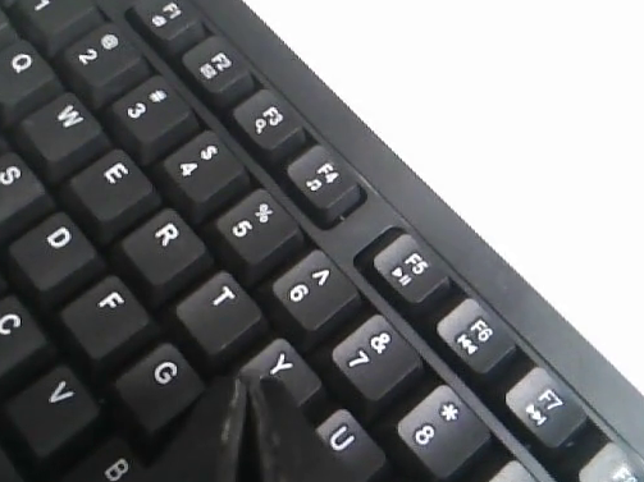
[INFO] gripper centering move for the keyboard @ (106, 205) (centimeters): 3.0 to the left and 4.1 up
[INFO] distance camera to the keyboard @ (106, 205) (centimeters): 14.0
